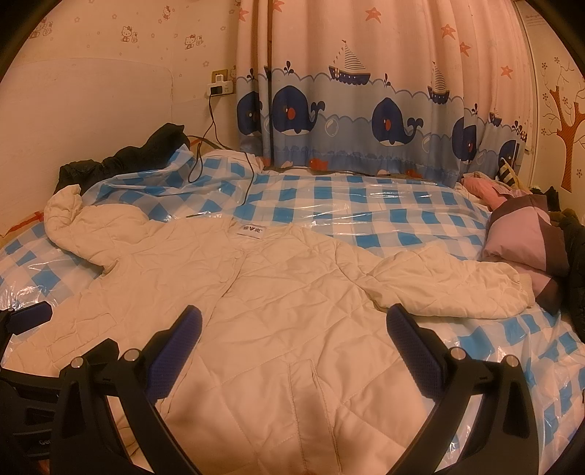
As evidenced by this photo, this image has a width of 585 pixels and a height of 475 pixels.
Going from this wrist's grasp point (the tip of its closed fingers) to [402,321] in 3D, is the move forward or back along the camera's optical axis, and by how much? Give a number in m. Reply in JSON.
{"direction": "back", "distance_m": 0.038}

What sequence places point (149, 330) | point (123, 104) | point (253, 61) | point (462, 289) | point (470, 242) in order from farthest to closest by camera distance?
point (253, 61) → point (123, 104) → point (470, 242) → point (462, 289) → point (149, 330)

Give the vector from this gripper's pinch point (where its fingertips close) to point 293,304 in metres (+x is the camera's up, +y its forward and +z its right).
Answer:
(-0.051, 0.190, -0.001)

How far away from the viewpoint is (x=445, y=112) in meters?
0.729

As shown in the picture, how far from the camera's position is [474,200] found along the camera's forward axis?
742mm

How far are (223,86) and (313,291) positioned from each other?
3.612ft

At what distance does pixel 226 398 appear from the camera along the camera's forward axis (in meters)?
0.181

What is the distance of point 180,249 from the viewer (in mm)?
436

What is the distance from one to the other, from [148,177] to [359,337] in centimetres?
63.4

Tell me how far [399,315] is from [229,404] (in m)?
0.187

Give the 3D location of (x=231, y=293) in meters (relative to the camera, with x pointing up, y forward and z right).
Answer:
(-0.077, 0.338, -0.096)

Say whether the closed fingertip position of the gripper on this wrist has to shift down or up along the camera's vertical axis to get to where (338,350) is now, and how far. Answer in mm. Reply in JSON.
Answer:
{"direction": "down", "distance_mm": 87}

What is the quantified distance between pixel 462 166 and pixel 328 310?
3.710ft

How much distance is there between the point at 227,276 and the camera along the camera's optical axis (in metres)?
0.379

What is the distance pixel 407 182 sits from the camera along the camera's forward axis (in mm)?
726

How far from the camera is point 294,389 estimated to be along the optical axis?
0.636ft

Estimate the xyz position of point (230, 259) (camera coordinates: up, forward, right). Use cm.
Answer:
(-3.1, 43.4, -12.5)

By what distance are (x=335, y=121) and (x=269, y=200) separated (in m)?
0.502

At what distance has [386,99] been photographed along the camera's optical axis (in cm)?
80.2

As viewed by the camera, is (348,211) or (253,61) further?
(253,61)

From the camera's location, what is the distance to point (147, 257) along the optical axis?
0.384 metres

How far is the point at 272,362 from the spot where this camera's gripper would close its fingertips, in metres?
0.139

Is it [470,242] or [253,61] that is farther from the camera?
[253,61]

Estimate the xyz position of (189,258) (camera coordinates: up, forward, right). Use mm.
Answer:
(-29, 413, -206)

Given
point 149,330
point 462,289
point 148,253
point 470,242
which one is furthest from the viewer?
point 470,242

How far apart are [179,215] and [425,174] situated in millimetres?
1052
